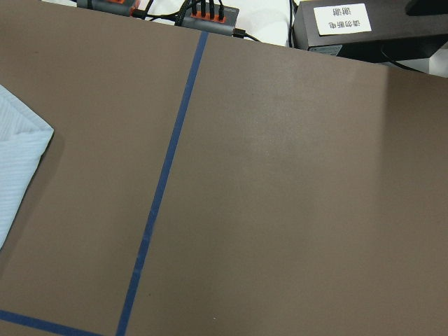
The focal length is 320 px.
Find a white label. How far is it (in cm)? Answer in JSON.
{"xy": [344, 19], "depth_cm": 49.0}
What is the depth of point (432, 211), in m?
0.390
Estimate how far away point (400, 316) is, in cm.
36.2
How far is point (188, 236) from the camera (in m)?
0.381
